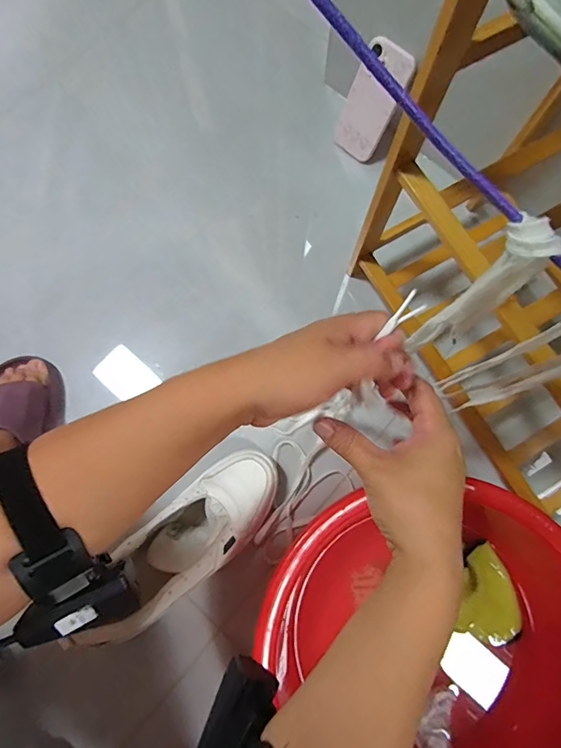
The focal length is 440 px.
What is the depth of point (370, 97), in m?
0.652
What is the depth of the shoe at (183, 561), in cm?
54.8
